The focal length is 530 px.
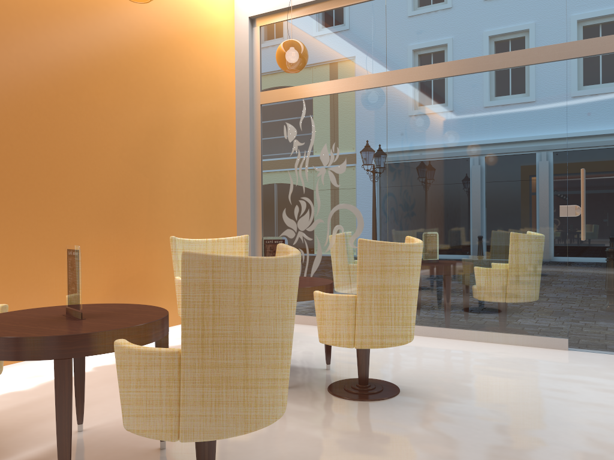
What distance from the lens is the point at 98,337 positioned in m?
2.13

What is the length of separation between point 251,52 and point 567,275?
4101 millimetres

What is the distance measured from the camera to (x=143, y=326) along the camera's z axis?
2.29m

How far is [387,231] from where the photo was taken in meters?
5.38

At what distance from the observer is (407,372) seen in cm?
393

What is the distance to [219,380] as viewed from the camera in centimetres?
183

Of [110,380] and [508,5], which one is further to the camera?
[508,5]

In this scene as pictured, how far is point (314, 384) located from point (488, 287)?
210cm

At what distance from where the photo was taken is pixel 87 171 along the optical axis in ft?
14.6

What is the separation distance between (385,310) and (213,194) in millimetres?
3186

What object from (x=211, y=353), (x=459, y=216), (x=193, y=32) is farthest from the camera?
(x=193, y=32)

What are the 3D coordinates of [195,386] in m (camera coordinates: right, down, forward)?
(-0.38, 0.54, 1.82)

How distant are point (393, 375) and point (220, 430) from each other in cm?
223

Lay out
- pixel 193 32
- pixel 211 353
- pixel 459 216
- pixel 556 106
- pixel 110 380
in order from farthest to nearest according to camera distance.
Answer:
pixel 193 32 → pixel 459 216 → pixel 556 106 → pixel 110 380 → pixel 211 353

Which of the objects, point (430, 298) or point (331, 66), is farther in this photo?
point (331, 66)

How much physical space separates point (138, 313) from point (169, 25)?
3.70m

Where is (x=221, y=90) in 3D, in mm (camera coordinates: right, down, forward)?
(-963, -1571, 5993)

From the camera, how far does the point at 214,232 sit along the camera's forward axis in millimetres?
5876

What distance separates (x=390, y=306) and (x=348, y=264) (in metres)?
2.41

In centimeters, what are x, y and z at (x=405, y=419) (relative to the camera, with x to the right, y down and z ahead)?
(55, 107, 299)

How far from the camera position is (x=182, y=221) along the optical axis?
214 inches

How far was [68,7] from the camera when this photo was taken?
14.1 ft

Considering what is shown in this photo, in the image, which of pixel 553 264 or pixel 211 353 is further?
pixel 553 264
